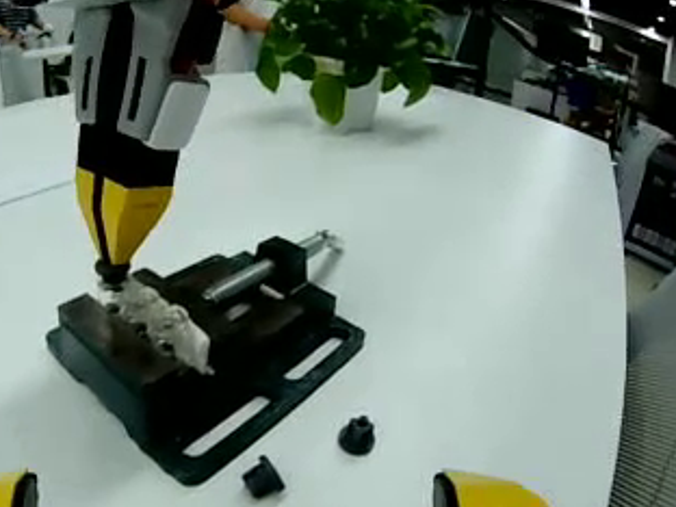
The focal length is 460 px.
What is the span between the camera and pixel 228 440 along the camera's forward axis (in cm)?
19.6

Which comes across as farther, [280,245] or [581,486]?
[280,245]

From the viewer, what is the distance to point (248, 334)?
0.761ft

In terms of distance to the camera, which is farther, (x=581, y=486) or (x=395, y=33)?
(x=395, y=33)

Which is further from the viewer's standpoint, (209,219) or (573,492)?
(209,219)

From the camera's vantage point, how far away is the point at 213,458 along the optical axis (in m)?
0.185

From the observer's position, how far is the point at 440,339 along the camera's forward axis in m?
0.306

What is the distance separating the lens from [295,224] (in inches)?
16.91

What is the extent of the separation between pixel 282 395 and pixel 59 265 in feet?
0.691

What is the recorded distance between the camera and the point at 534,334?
331mm

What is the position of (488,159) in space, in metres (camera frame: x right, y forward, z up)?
(0.285, 0.812, 0.173)

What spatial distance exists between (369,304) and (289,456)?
0.147 m

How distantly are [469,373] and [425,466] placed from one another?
85 mm

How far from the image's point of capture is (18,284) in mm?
273

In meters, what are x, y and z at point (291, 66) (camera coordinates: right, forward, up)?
(-0.067, 0.742, 0.322)

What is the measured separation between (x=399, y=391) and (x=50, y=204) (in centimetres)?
37.8

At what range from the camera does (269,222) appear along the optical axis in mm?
426
